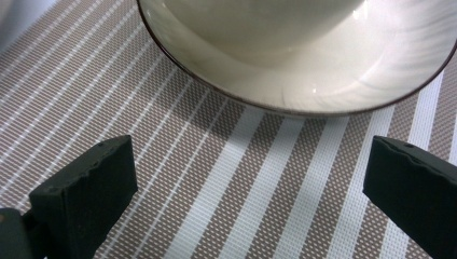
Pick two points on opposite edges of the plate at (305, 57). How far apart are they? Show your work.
Physical size ≈ 13.3 cm
Edges: (170, 58), (449, 58)
Size in the image = 449 - 170 = 279 px
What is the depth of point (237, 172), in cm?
12.3
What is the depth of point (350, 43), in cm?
14.4
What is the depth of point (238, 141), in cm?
12.9
